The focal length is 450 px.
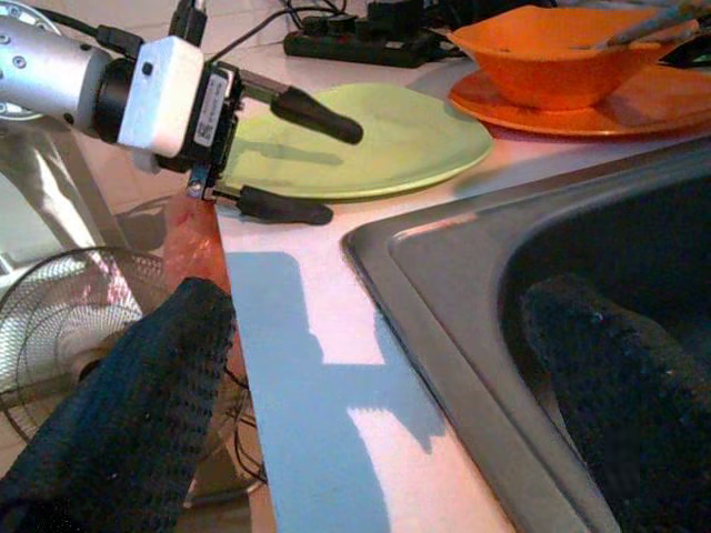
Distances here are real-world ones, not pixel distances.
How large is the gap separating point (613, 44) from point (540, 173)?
0.104 m

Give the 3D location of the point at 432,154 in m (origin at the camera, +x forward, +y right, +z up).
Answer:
(0.348, 0.060, 0.080)

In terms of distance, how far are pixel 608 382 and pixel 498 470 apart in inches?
3.64

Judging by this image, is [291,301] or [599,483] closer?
[599,483]

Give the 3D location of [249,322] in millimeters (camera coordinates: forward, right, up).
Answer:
(230, -56, -34)

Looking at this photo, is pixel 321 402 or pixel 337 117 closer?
pixel 321 402

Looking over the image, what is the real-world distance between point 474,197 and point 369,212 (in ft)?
0.227

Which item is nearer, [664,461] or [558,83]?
[664,461]

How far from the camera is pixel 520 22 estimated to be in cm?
45.8

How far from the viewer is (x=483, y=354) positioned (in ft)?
0.629

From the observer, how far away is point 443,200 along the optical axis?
29.5 centimetres

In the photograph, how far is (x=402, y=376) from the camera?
7.38 inches

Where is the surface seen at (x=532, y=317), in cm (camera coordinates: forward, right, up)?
(9.6, 3.8, -1.3)

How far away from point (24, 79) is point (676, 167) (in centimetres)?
39.7

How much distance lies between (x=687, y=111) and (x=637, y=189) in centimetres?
11.5

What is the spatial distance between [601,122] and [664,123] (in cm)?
4.4

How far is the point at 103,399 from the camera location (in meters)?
0.062

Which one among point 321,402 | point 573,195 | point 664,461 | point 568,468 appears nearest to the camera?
point 664,461

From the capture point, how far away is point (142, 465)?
0.062 meters

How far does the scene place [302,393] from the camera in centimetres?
18.9

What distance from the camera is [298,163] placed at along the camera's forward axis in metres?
0.360

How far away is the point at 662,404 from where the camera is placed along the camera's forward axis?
2.43 inches

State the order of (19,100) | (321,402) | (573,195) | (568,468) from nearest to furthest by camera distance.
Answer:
(568,468) < (321,402) < (19,100) < (573,195)
